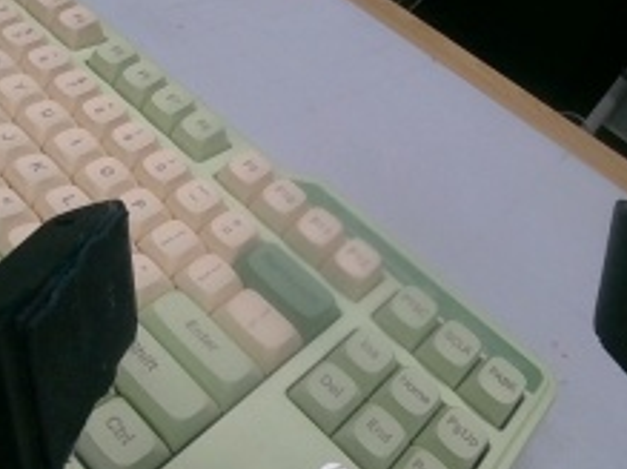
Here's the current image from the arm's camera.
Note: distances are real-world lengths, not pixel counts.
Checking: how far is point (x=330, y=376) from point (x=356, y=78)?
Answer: 25.8cm
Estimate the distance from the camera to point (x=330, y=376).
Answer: 19.6cm
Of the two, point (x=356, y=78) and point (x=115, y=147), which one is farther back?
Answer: point (x=356, y=78)
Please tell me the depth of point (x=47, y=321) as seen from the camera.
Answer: 7.0cm
